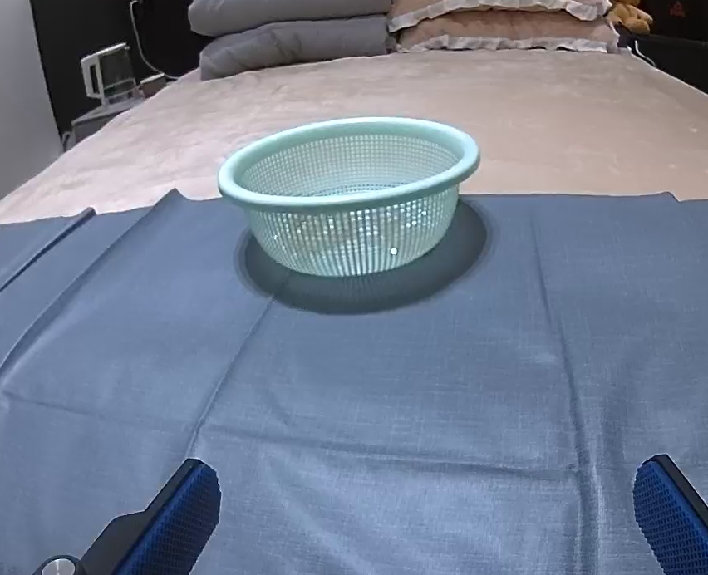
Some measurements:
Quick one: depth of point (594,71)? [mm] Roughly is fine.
1006 millimetres

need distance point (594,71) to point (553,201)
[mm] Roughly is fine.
782 millimetres

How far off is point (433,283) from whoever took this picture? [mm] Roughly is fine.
367 millimetres

